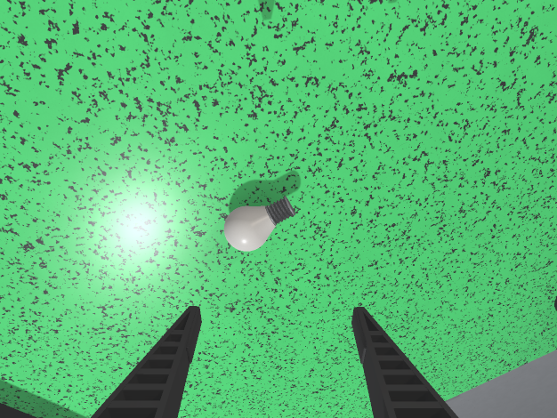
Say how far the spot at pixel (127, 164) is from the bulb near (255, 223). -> 9.7 cm
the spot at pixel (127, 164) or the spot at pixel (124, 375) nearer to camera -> The spot at pixel (127, 164)
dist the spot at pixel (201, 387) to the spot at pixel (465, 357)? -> 33.8 cm
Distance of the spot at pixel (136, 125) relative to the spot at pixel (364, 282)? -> 24.5 cm
